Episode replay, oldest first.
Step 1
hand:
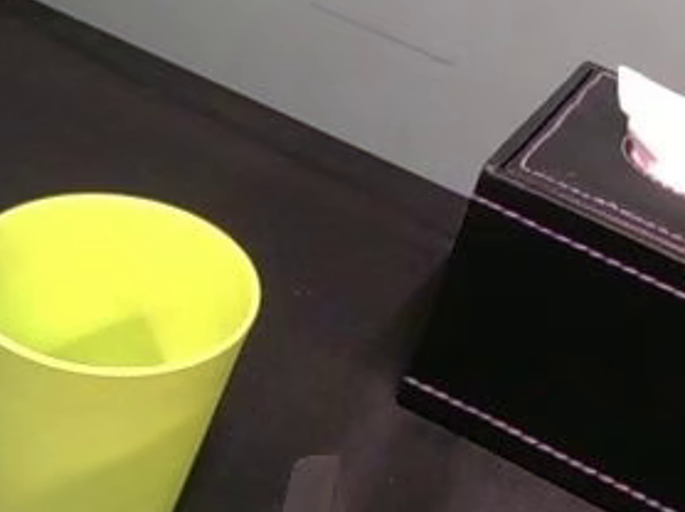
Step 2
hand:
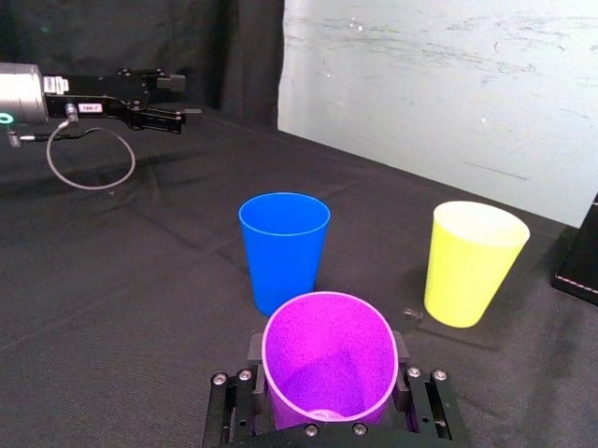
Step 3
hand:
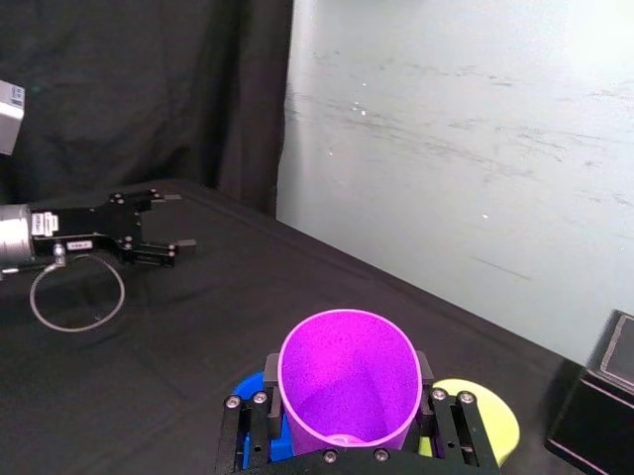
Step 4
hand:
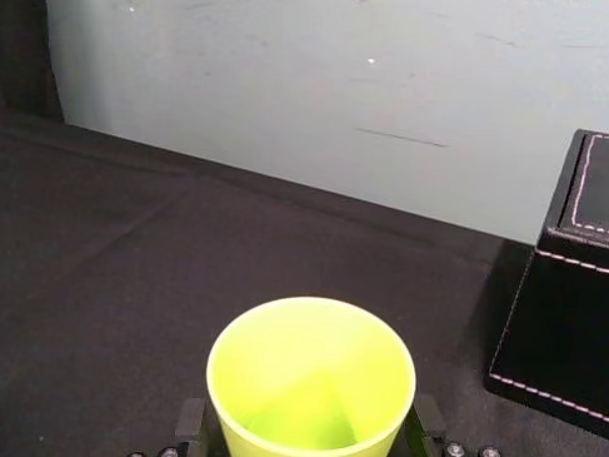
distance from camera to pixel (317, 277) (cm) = 32.0
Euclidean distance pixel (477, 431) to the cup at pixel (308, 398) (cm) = 8.9
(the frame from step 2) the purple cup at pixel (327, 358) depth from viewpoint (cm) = 18.5
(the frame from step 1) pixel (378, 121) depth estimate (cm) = 75.1
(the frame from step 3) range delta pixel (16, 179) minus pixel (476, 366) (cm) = 29.8
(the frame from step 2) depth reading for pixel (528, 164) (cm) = 66.7
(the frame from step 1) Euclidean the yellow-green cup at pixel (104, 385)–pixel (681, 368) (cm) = 16.3
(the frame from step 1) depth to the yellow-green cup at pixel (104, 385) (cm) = 20.0
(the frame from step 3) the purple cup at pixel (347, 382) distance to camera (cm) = 18.5
